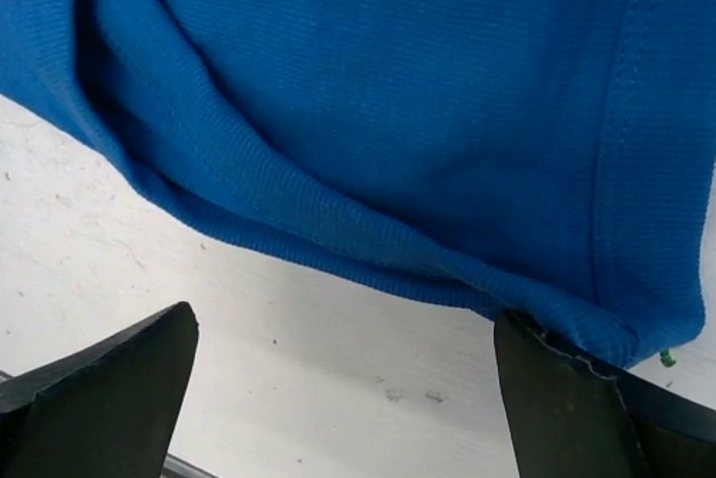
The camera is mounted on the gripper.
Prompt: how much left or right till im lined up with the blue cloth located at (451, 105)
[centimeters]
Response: 3 cm to the right, roughly.

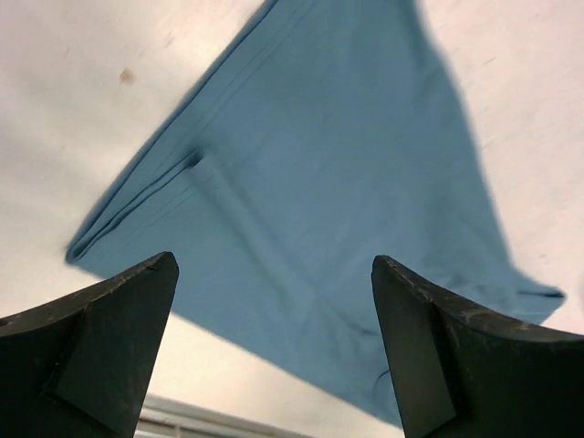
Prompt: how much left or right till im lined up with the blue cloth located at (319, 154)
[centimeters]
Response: 3 cm to the right, roughly.

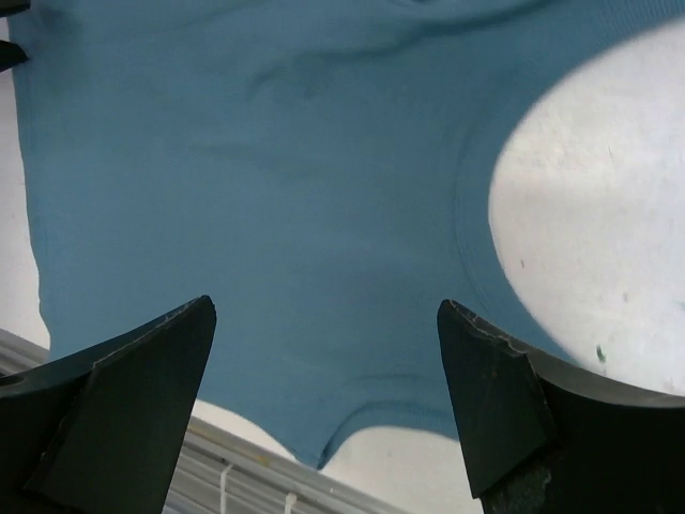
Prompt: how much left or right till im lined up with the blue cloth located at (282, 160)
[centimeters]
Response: 4 cm to the left, roughly.

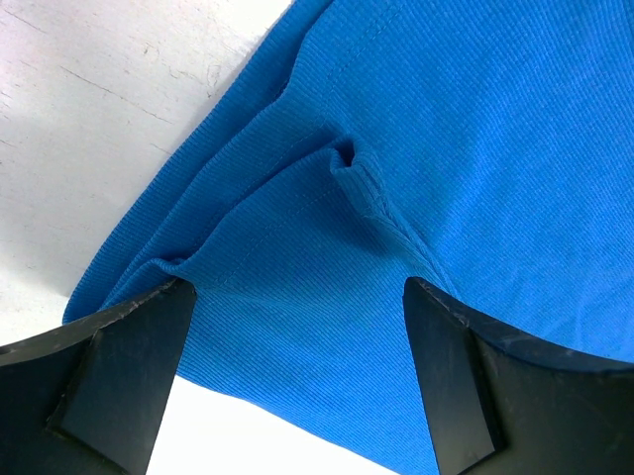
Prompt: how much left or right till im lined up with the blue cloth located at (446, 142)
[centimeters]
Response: 6 cm to the right, roughly.

